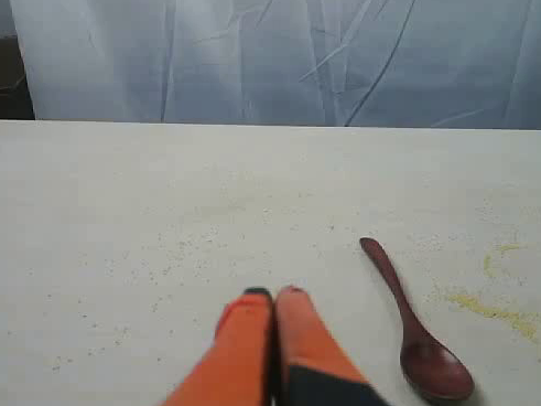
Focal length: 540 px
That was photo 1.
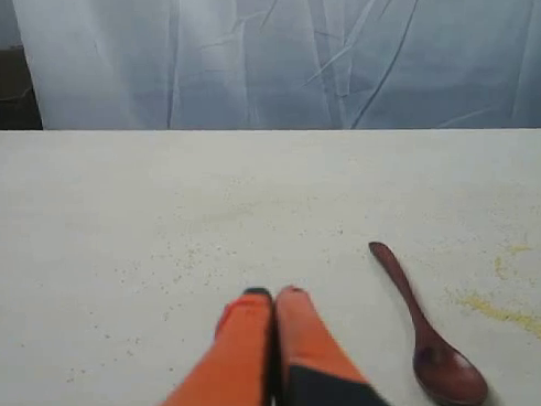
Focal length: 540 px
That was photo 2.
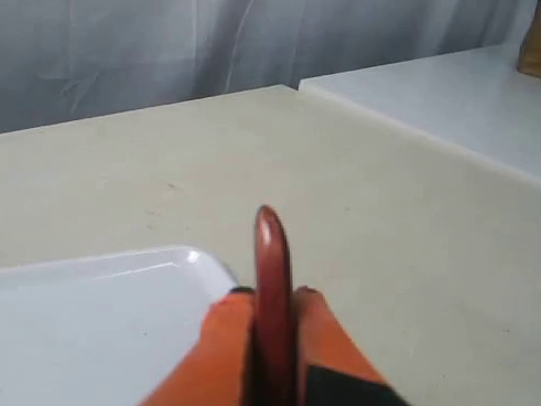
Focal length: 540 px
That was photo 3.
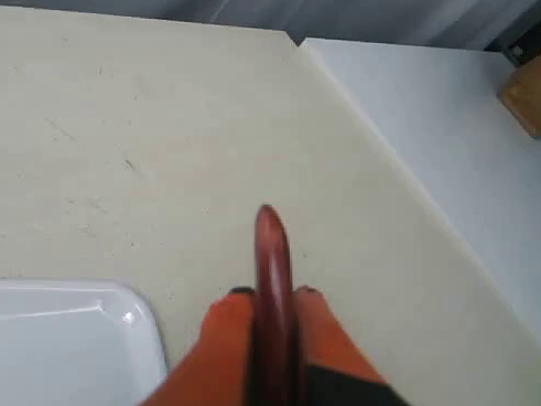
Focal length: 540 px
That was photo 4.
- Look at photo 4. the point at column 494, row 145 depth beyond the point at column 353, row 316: 58.8 cm
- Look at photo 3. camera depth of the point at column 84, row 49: 69.5 cm
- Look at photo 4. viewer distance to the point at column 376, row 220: 62.4 cm
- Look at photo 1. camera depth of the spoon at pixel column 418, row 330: 37.0 cm
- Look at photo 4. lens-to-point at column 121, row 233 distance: 38.3 cm
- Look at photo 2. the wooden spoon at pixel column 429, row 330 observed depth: 37.3 cm
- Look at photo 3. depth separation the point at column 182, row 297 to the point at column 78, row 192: 10.1 cm
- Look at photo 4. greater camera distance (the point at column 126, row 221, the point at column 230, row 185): the point at column 230, row 185
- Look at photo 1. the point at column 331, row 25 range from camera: 73.1 cm
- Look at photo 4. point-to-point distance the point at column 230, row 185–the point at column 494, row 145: 76.5 cm
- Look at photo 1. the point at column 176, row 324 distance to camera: 38.4 cm
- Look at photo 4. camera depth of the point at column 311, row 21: 98.4 cm
